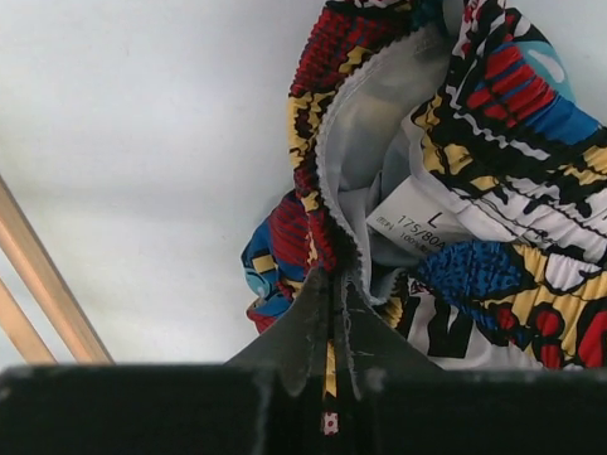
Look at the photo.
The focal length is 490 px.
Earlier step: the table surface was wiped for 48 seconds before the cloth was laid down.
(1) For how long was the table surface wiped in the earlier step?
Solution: 48 seconds
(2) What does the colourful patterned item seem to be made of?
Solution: Thin, soft fabric
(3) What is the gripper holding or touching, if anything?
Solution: The gripper seems to be pinching or touching the edge of the colourful patterned cloth.
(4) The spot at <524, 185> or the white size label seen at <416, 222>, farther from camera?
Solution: The white size label seen at <416, 222>
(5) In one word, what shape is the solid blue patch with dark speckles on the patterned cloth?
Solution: Oval
